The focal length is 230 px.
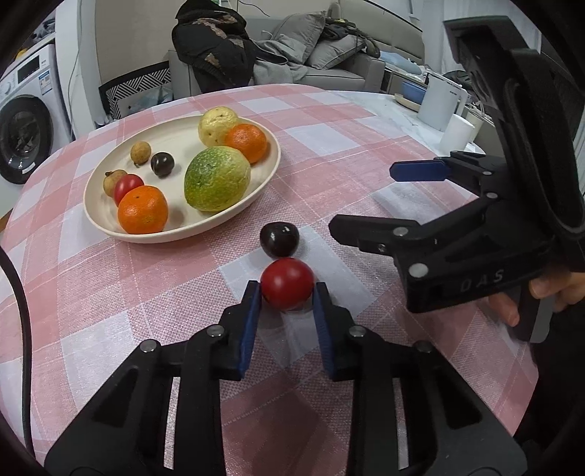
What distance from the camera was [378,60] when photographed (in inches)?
45.23

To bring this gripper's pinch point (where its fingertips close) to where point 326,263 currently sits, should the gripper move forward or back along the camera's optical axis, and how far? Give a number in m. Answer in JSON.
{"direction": "forward", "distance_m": 0.023}

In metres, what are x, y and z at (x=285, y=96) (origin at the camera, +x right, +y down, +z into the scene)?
(-0.001, -0.263, 0.391)

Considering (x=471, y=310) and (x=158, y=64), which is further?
(x=158, y=64)

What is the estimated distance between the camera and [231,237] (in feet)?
0.53

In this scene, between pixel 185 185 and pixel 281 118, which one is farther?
pixel 281 118

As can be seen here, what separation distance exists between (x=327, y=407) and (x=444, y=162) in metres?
0.20

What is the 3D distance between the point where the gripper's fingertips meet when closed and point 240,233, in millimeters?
58

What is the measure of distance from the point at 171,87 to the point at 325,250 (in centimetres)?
168.9

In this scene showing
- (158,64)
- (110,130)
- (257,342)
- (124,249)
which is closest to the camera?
(257,342)

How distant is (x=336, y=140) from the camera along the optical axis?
0.28 metres

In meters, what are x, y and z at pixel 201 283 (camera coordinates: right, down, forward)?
(-0.055, 0.035, 0.136)

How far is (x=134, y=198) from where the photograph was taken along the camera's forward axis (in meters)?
0.13

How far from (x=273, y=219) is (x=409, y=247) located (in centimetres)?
11.1

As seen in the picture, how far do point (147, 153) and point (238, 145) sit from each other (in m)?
0.11

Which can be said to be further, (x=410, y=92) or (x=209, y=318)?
(x=410, y=92)

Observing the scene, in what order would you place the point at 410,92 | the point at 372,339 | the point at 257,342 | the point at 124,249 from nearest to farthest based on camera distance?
the point at 372,339 < the point at 257,342 < the point at 124,249 < the point at 410,92

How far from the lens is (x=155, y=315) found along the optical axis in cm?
11.7

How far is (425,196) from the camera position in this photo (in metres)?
0.22

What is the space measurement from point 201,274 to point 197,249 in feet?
0.07

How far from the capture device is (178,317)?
0.390 ft

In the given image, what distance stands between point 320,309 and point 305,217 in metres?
0.10

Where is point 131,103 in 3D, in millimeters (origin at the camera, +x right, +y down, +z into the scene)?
(-1076, -879, 1102)

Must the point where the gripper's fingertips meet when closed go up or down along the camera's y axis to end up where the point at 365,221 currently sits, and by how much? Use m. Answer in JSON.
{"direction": "up", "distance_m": 0.039}

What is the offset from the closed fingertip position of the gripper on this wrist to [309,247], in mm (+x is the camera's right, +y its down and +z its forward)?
(17, -22, 31)

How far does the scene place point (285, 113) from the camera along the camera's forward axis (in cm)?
32.8
